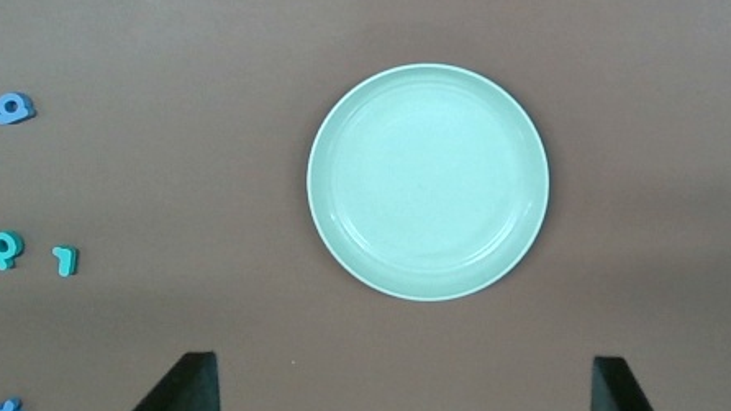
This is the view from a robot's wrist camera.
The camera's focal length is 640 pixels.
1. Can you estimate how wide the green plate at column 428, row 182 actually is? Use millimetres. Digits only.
198
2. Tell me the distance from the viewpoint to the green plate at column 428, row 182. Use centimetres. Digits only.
54.1
